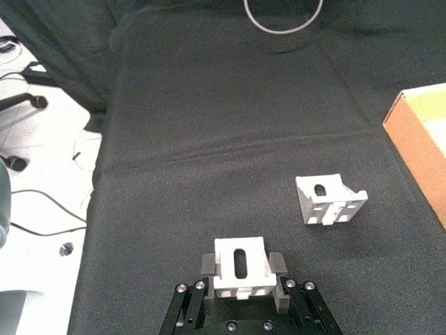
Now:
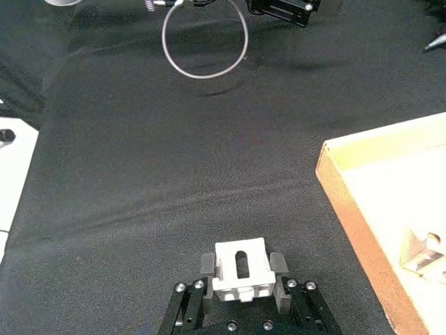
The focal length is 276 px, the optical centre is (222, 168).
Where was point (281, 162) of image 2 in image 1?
[348, 115]
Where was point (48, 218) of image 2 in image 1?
[135, 149]
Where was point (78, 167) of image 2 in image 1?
[157, 109]
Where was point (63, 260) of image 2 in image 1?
[152, 184]
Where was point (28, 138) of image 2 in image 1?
[61, 105]
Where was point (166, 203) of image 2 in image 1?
[243, 143]
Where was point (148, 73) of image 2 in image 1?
[214, 31]
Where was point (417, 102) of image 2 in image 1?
out of view
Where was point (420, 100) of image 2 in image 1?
out of view
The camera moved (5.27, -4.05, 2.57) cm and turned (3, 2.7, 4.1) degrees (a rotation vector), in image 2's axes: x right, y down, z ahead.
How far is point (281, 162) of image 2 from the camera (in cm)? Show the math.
Match in image 1: (348, 115)
Lens distortion: small
With the camera's turn undone = (348, 115) rotated by (-3, -2.7, -4.1) degrees = (328, 123)
Shift in x = 328 − 281 = 47 px
Pixels from centre = 328 − 222 = 106 px
Depth = (focal length × move right − pixels from centre × move ahead) ÷ shift = (276 × 5.27 − 106 × 2.57) ÷ 47 = (1454.52 − 272.42) ÷ 47 = 1182.1 ÷ 47 = 25.2 cm
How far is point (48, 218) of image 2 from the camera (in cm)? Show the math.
Match in image 1: (135, 149)
Lens distortion: small
With the camera's turn undone = (135, 149) rotated by (-3, -2.7, -4.1) degrees = (120, 170)
Shift in x = 120 − 48 = 72 px
Pixels from centre = 120 − 222 = -102 px
Depth = (focal length × move right − pixels from centre × move ahead) ÷ shift = (276 × 5.27 − (-102) × 2.57) ÷ 72 = (1454.52 − (-262.14)) ÷ 72 = 1716.66 ÷ 72 = 23.8 cm
